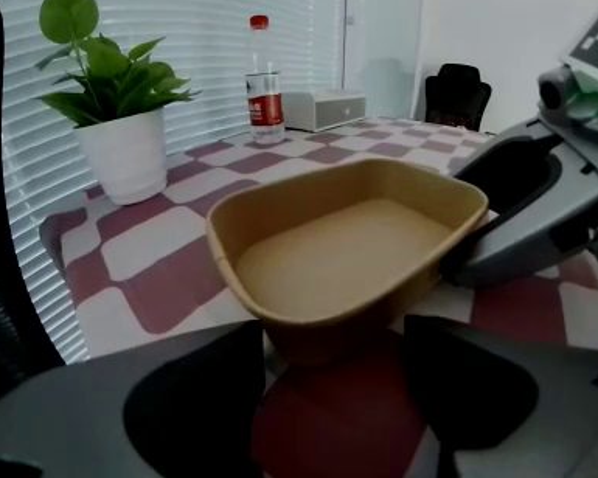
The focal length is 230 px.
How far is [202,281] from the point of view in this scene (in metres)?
0.152

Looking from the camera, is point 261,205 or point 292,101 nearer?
point 261,205

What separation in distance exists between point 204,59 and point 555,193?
570 millimetres

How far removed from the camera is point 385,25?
0.785 meters

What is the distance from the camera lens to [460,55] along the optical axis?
116.4cm

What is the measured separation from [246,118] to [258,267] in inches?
19.67

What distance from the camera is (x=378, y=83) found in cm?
92.9

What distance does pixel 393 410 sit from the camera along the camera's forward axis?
0.082 metres

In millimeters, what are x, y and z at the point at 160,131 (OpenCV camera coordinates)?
(-161, -118, 236)

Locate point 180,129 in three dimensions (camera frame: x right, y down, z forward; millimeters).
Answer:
(-244, -213, 426)

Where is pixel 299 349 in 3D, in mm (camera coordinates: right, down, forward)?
(-1, 44, 89)

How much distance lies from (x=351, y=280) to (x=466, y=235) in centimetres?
7.1

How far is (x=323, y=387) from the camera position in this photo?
0.095 m

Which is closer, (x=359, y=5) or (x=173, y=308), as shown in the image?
(x=173, y=308)

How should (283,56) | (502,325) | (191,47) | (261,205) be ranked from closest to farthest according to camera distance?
(502,325) → (261,205) → (191,47) → (283,56)

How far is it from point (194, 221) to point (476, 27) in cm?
214.2

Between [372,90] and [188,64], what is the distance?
0.848 m

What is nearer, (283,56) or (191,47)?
(191,47)

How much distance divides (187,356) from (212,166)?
319 mm

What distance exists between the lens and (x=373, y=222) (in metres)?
0.181

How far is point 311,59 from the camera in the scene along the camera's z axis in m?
0.598

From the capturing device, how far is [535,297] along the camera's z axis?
0.108 m

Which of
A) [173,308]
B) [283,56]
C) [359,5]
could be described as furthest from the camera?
[359,5]
